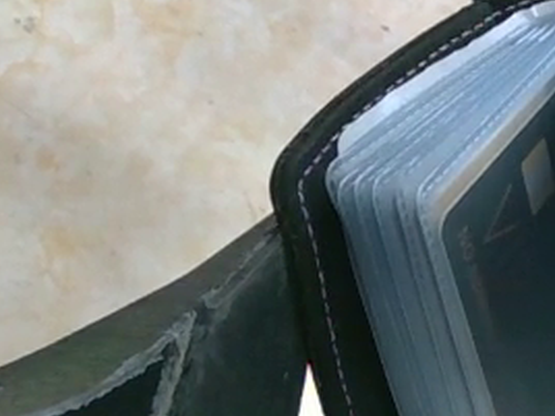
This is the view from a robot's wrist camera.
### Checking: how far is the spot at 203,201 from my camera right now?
555 millimetres.

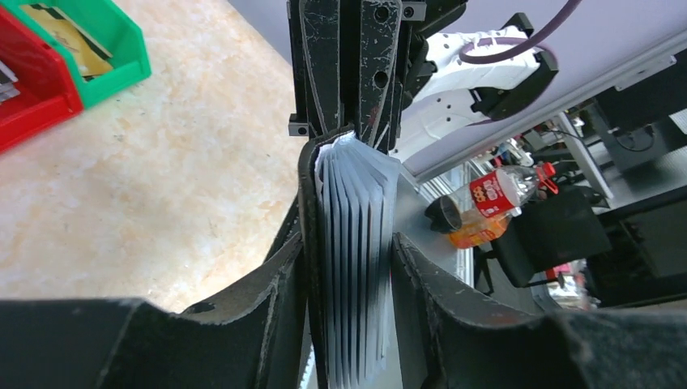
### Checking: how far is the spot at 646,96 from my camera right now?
836 millimetres.

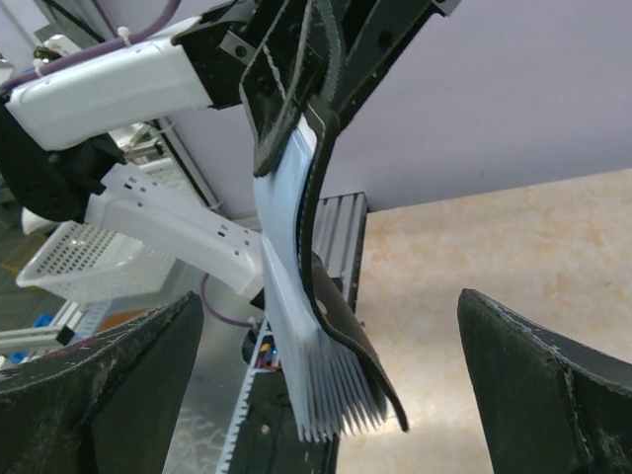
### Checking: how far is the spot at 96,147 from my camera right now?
429 millimetres.

